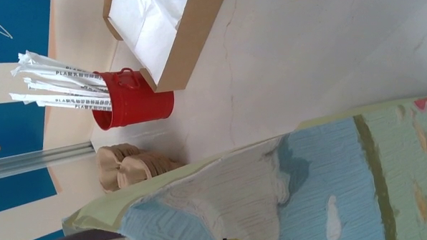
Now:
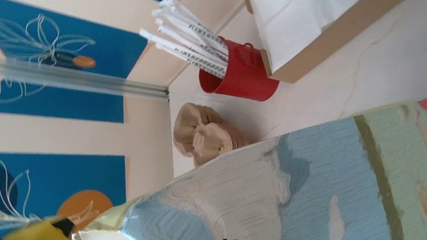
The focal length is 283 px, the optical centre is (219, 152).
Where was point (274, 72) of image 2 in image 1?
[157, 84]
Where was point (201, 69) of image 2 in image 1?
[94, 110]
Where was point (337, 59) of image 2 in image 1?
[208, 51]
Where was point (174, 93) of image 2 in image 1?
[97, 144]
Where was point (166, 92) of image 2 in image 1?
[91, 146]
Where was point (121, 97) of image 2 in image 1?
[45, 169]
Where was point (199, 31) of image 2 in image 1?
[69, 74]
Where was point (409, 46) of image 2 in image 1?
[254, 14]
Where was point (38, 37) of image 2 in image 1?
out of view
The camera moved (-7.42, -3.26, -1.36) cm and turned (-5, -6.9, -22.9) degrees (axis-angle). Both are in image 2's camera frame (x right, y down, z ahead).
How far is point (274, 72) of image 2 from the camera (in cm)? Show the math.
Same point in image 1: (157, 84)
Lens distortion: small
Without the rotation = (157, 84) rotated by (5, 6.9, 22.9) degrees = (226, 46)
Parallax in x = 226 - 274 = -48 px
Pixels from centre = 226 - 219 = 7 px
Depth = (focal length * move right - pixels from centre * move ahead) / parallax = (283 * (-7.42) - 7 * (-1.36)) / (-48) = (-2099.86 - (-9.52)) / (-48) = -2090.34 / (-48) = 43.5 cm
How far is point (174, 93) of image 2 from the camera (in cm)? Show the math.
Same point in image 1: (97, 144)
Lens distortion: small
Without the rotation = (97, 144) rotated by (5, 6.9, 22.9) degrees = (150, 82)
Parallax in x = 150 - 174 = -24 px
Pixels from centre = 150 - 219 = -69 px
Depth = (focal length * move right - pixels from centre * move ahead) / parallax = (283 * (-7.42) - (-69) * (-1.36)) / (-24) = (-2099.86 - 93.84) / (-24) = -2193.7 / (-24) = 91.4 cm
